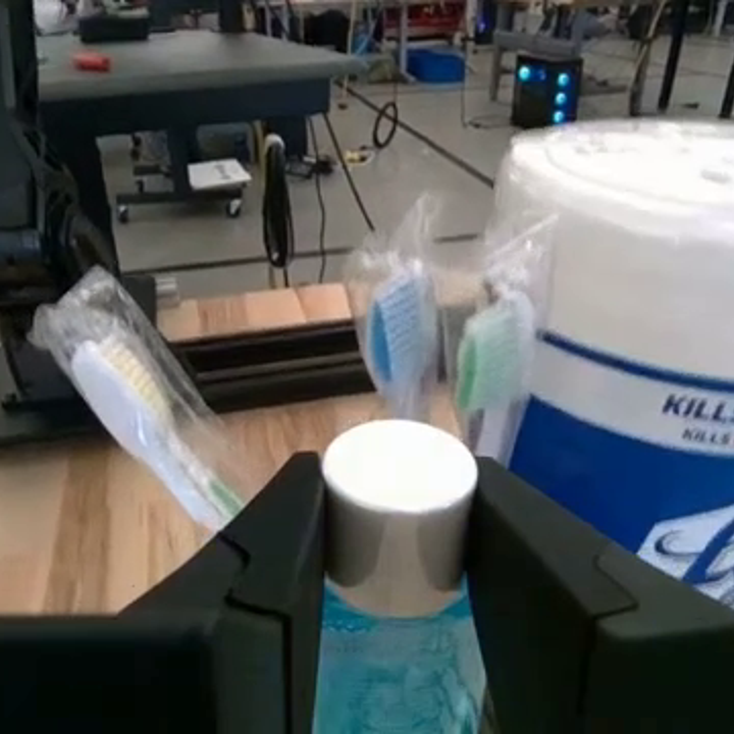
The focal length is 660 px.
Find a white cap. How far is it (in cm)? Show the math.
Position in the image: (400, 472)
Endpoints: (399, 421), (399, 616)
Span in pixels = 616 - 421 = 195 px
Physical span ~ 2.8 cm
Distance from the camera = focal length * physical span / span in pixels = 660 * 2.8 / 195 = 9.5 cm
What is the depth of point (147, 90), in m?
0.78
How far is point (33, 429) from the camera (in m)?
0.40
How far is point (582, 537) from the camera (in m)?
0.07
